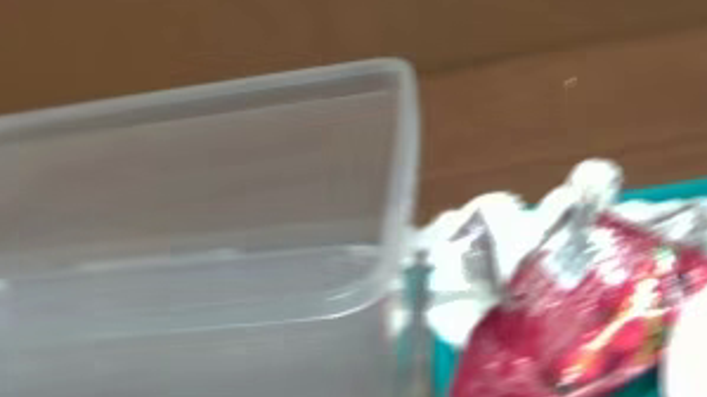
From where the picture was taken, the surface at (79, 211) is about 439 mm away.
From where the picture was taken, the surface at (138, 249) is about 450 mm away.
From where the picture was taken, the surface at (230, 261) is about 433 mm away.
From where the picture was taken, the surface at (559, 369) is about 303 mm away.
